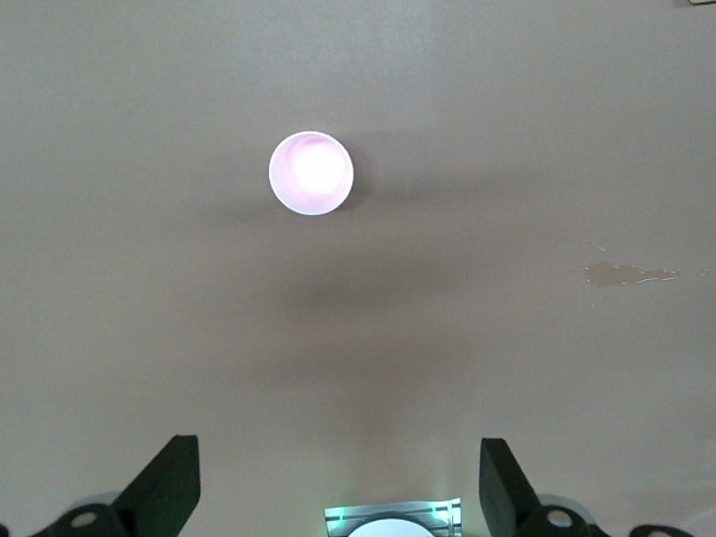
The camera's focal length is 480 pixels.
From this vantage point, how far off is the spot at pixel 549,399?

about 24.1 inches

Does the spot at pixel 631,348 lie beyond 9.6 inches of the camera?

yep

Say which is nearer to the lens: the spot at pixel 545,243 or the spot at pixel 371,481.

the spot at pixel 545,243

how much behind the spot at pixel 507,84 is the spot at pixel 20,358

about 4.6 inches

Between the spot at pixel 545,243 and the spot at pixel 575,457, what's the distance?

about 12.6 inches

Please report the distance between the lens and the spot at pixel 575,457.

about 25.4 inches

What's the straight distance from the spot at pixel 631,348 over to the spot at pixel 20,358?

about 30.1 inches

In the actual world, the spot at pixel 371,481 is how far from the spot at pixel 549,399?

about 10.5 inches

